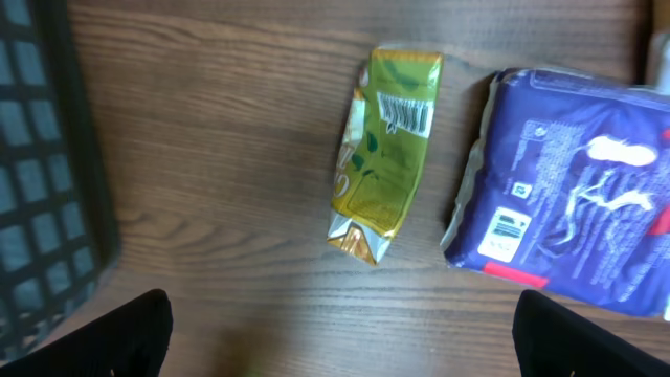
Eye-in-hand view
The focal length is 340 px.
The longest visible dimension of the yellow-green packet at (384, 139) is 12.4 centimetres.
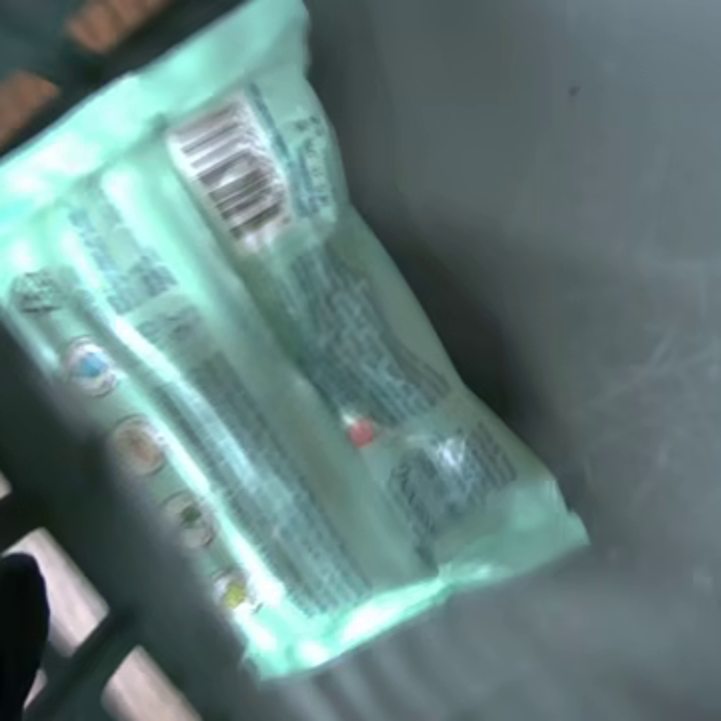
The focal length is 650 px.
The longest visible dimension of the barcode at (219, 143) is 2.5 centimetres.
